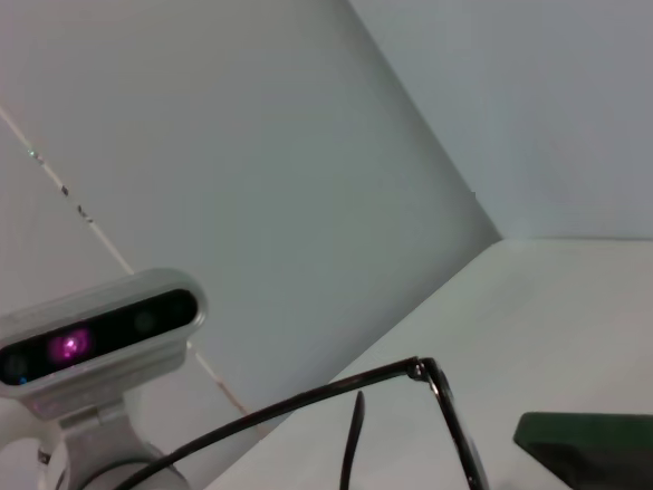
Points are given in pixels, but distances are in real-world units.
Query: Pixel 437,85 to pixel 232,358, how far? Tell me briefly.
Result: Approximately 35.1 cm.
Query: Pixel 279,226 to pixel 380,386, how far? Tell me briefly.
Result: Approximately 19.1 cm.
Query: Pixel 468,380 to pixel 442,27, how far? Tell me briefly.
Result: Approximately 32.4 cm.
